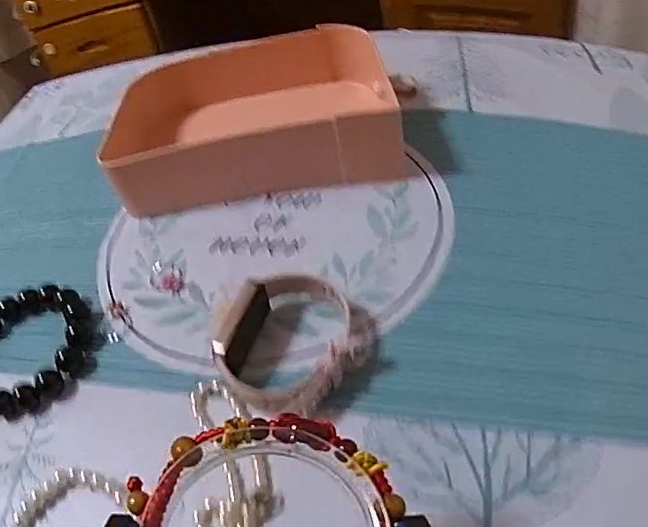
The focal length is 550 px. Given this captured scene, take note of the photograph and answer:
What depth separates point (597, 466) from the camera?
18.8 cm

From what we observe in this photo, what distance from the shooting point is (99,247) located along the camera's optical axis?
31.7 cm

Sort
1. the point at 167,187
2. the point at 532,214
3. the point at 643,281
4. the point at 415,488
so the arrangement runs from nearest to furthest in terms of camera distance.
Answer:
1. the point at 415,488
2. the point at 643,281
3. the point at 532,214
4. the point at 167,187

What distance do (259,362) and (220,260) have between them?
0.236ft

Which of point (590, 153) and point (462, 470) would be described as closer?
point (462, 470)

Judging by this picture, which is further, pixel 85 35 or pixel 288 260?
pixel 85 35

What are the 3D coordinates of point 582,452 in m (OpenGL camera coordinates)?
(0.107, -0.070, -0.192)

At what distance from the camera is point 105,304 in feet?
0.926

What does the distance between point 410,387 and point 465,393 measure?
0.078ft

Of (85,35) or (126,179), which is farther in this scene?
(85,35)

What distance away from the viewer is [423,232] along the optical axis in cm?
28.4

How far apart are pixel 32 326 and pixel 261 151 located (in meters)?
0.165

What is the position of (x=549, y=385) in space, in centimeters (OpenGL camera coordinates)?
(9.7, -4.8, -21.5)

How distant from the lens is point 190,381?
0.788ft

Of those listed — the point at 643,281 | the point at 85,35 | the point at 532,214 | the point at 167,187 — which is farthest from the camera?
the point at 85,35

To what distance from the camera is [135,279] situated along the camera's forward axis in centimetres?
29.3

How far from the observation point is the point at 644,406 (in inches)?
7.92

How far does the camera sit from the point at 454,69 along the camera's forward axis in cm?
40.0

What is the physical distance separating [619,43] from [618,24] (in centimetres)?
2.6

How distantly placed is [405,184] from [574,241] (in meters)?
0.101

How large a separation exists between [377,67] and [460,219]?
119 mm

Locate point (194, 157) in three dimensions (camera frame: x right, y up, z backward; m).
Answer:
(-0.071, 0.061, -0.297)

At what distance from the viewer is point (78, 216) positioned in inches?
13.55
